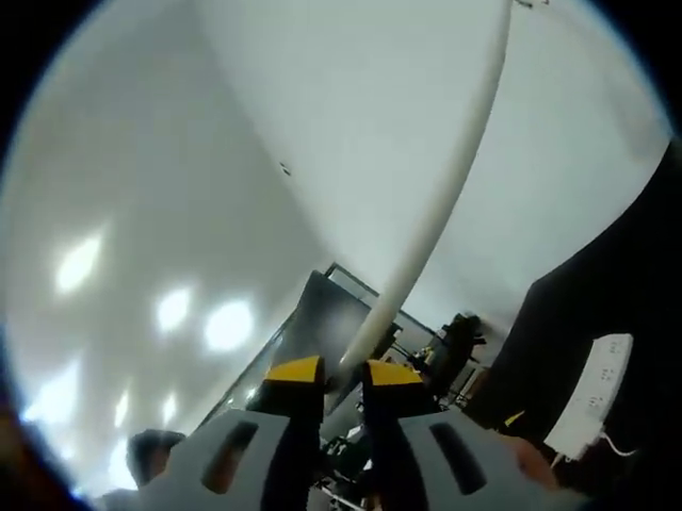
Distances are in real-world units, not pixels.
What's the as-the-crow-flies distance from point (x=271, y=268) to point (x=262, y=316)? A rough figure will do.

76 cm

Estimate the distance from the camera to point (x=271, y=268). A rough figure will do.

222 cm

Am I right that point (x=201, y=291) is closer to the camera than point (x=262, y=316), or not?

yep

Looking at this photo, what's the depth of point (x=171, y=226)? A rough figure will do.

118 cm

